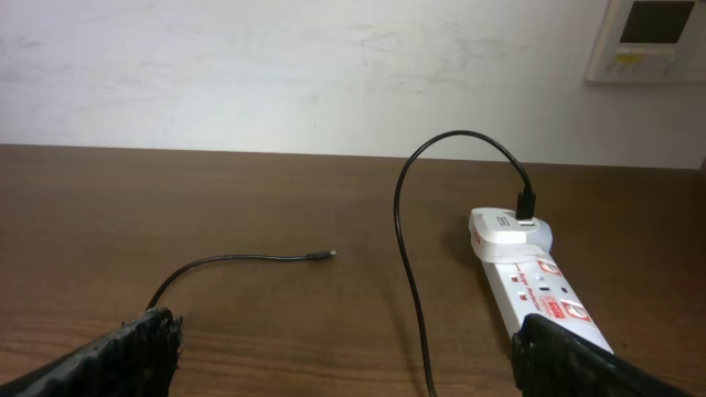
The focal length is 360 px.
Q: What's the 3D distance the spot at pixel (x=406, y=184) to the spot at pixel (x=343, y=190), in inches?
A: ~3.8 inches.
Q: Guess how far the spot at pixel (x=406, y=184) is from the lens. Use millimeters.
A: ~536 millimeters.
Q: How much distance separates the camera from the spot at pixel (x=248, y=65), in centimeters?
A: ~56.2 centimeters.
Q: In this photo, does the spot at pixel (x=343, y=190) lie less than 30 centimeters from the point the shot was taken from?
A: No.
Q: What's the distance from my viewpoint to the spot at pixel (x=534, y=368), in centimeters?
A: ~8.6 centimeters.
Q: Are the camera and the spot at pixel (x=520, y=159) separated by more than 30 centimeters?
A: Yes.
